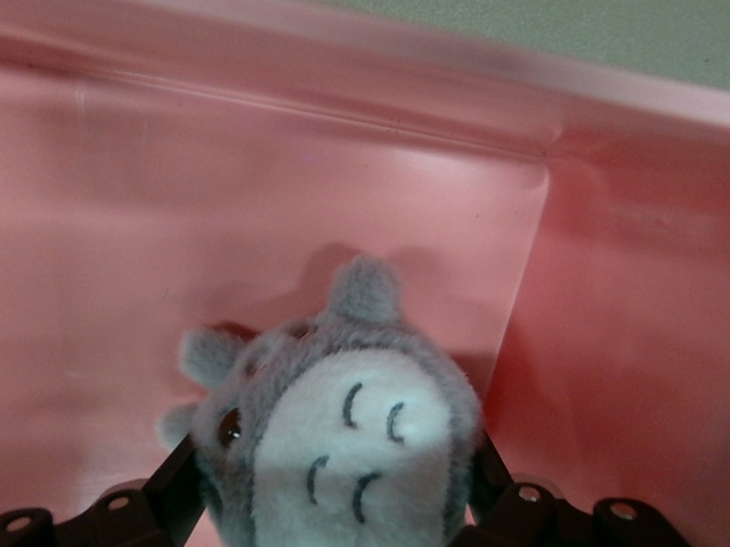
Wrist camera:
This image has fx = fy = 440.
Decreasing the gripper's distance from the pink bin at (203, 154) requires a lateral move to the left.
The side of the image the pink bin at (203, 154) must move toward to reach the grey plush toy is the right.
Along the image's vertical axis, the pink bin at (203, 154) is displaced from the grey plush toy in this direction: up.
